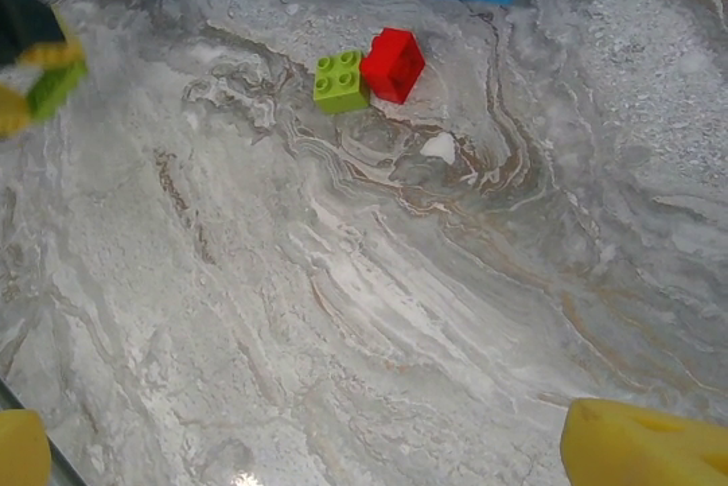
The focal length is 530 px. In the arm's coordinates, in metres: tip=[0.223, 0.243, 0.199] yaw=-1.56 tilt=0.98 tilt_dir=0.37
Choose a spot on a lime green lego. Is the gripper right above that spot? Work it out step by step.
Lime green lego: pixel (341, 92)
Where the gripper would land: (488, 458)
Error right in the image ≈ -0.051 m
Error up in the image ≈ 0.211 m
Image right, in the arm's axes = (cos(yaw), sin(yaw)) = (cos(-1.56), sin(-1.56)) = (0.011, -1.000)
Image up, in the arm's axes = (-sin(yaw), cos(yaw)) = (1.000, 0.011)
Move = error right × image right + error up × image up = -0.051 × (0.011, -1.000) + 0.211 × (1.000, 0.011) = (0.210, 0.053) m
New position = tip + move = (0.223, 0.243) + (0.210, 0.053) = (0.433, 0.296) m
Length of the move = √(0.210² + 0.053²) = 0.217 m
Lined up (within 0.02 m)? 0.217 ≥ 0.02, so no
